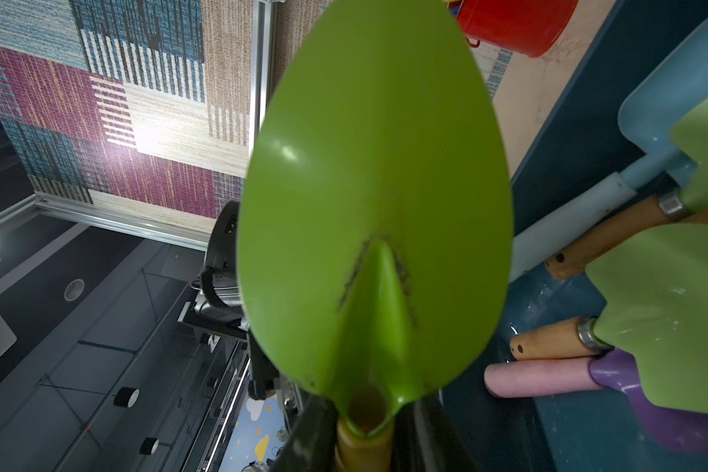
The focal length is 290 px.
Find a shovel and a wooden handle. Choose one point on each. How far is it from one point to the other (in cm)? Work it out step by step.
Shovel: pixel (675, 83), depth ≈ 15.2 cm
Wooden handle: pixel (644, 214), depth ≈ 16.7 cm
Offset in the image plane ≈ 6.4 cm
Depth offset = 16.7 − 15.2 = 1.5 cm
Distance = √(offset in the image plane² + depth offset²) = √(6.4² + 1.5²) = 6.6 cm
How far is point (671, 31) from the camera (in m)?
0.15
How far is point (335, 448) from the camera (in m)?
0.08
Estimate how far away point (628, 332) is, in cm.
16.5
